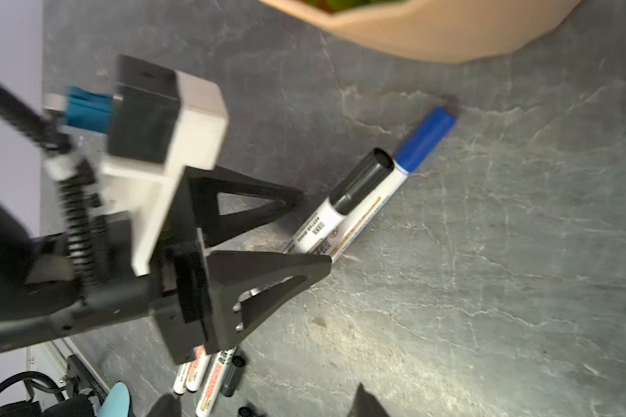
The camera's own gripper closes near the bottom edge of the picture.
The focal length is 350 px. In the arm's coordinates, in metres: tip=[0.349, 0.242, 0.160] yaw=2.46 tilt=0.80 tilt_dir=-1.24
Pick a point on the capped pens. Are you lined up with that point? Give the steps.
Capped pens: at (351, 197)
Spot straight below the gripper: (428, 287)
Gap right in the image ≈ -0.038 m
Gap up in the image ≈ 0.049 m
Image right, in the arm's axes = (cos(yaw), sin(yaw)) = (cos(2.46), sin(2.46)) = (-0.777, 0.630)
Image up, in the arm's axes = (-sin(yaw), cos(yaw)) = (-0.630, -0.777)
Move = gap right · image right + gap up · image up = -0.038 · (-0.777, 0.630) + 0.049 · (-0.630, -0.777) = (-0.001, -0.062) m
Target = tip + move = (0.349, 0.242) + (-0.001, -0.062) = (0.348, 0.180) m
Length of the move = √((-0.001)² + (-0.062)²) = 0.062 m
Lined up (within 0.02 m)? 0.062 ≥ 0.02, so no
